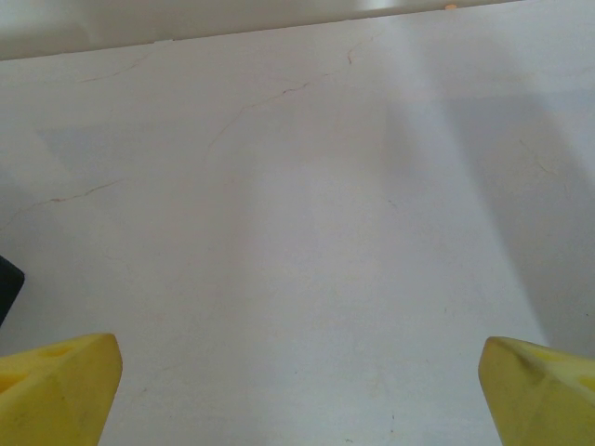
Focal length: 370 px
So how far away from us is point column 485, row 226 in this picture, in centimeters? 19.1
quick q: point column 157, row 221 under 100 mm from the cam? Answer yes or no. no
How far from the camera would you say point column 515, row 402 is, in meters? 0.080
